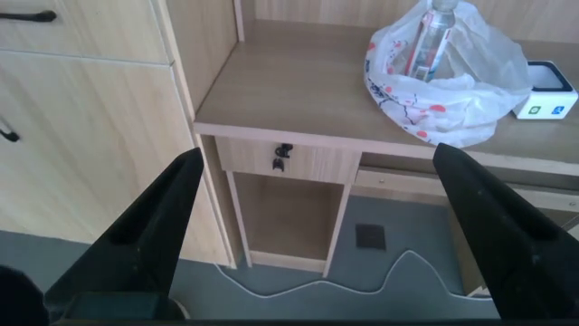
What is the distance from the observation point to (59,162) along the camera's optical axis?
672 millimetres

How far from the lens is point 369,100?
22.88 inches

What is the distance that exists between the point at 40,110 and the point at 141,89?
0.234m

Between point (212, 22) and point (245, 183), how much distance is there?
38.6 centimetres

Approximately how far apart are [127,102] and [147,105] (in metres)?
0.037

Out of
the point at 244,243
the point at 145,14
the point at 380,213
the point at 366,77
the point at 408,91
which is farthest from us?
the point at 380,213

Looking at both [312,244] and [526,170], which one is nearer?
[526,170]

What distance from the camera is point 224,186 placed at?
28.83 inches

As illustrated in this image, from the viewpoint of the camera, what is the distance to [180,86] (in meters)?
0.490

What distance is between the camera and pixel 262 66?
2.127 ft

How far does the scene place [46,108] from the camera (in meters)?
0.554

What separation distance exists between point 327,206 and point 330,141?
0.558 m

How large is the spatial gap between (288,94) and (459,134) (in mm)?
311

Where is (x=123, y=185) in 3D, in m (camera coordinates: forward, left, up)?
(0.699, 0.391, -0.034)

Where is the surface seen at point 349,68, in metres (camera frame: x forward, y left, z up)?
(0.654, -0.132, 0.225)

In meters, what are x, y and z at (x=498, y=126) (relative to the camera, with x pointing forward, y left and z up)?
(0.544, -0.382, 0.081)

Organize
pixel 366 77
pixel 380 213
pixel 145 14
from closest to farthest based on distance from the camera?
pixel 145 14, pixel 366 77, pixel 380 213

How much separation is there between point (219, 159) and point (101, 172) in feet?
0.893

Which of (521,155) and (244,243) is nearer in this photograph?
(521,155)

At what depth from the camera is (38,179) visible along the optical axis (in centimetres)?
73.6

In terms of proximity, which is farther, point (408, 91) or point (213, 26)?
point (213, 26)

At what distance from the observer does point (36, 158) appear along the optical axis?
0.672 meters

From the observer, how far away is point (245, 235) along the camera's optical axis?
86.7cm
